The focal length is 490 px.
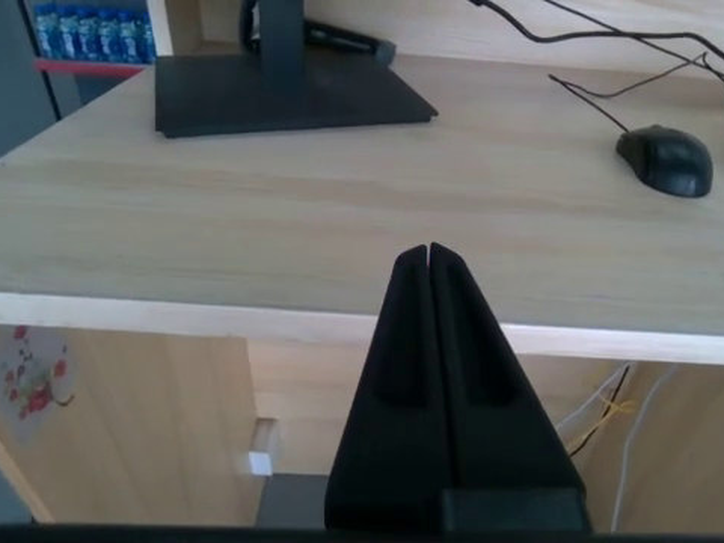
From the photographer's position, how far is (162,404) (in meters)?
0.536

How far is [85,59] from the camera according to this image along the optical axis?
1.258 metres

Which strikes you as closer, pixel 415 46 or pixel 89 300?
pixel 89 300

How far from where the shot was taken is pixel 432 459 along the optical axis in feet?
0.217

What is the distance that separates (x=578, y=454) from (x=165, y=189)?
3.353ft

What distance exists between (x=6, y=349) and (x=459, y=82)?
0.467m

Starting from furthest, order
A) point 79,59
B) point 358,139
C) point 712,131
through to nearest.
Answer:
1. point 79,59
2. point 712,131
3. point 358,139

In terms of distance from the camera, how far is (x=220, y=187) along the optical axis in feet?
1.069

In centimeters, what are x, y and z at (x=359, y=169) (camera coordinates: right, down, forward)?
(-0.1, -7.3, 35.6)

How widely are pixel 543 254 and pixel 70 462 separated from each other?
36.4cm

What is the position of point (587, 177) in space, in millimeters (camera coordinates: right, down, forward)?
(171, -71, 362)

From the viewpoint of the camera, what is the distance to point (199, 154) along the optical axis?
0.363 metres

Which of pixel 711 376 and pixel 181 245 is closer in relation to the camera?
pixel 181 245

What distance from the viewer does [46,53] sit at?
4.103 ft

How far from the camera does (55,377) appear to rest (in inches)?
13.75

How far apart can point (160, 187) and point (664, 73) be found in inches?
23.70

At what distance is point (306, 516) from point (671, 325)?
3.375 feet

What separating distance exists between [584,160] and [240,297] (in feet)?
0.973

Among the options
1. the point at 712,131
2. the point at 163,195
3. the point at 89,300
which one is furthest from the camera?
the point at 712,131

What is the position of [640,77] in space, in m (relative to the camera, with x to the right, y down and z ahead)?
(0.341, -0.237, 0.581)

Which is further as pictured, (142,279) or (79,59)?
(79,59)

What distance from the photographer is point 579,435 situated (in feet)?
3.251

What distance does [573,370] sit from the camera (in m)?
0.884
